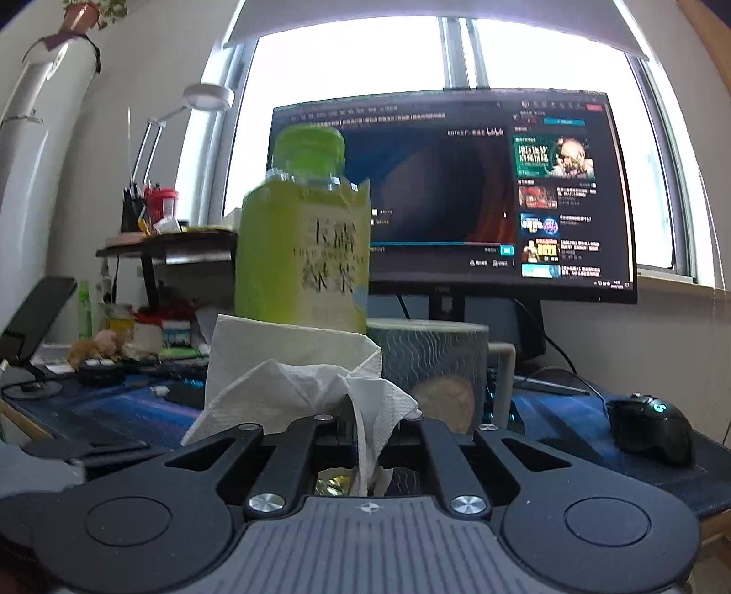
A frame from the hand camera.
Ranking the spot at pixel x=441, y=71 and the spot at pixel x=364, y=278 by depth, the farther comes out as the spot at pixel x=441, y=71.
In this image, the depth of the spot at pixel x=510, y=209 is roughly 435 mm.
The actual distance between the spot at pixel x=600, y=270 and the spot at pixel x=368, y=31 is close to 940 mm.
Comparing how far the spot at pixel x=368, y=31 and the spot at pixel x=600, y=270 are from the camera, the farther is the spot at pixel x=368, y=31.
